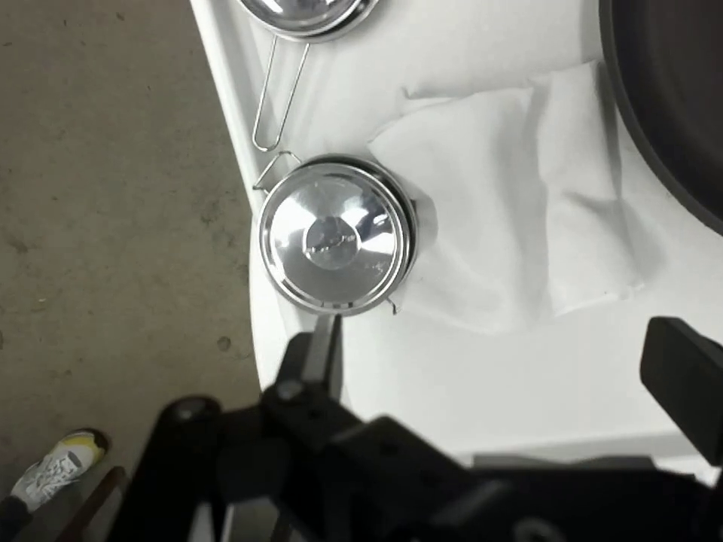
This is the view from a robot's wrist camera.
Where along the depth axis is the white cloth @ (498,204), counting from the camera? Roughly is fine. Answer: 36 cm
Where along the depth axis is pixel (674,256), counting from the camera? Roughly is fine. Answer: 35 cm
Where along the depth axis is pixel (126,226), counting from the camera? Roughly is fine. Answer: 132 cm
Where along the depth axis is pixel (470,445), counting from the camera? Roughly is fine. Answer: 42 cm
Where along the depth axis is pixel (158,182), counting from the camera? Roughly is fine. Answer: 127 cm
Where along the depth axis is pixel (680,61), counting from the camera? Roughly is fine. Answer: 32 cm
